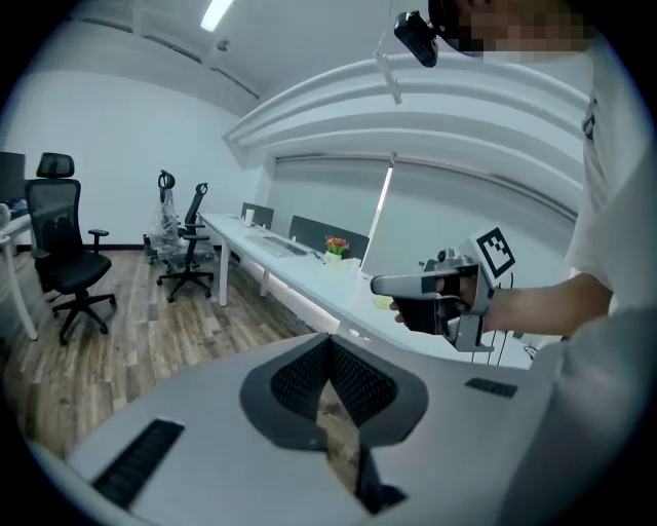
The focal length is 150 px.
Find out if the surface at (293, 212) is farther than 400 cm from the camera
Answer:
no
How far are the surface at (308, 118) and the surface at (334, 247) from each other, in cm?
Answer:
about 152.1 cm
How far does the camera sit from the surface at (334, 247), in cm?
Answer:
about 104.0 cm
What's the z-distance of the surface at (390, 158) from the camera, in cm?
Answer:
about 121.2 cm
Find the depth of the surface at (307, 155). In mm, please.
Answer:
about 1765 mm
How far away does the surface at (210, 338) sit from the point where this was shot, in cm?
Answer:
about 95.0 cm
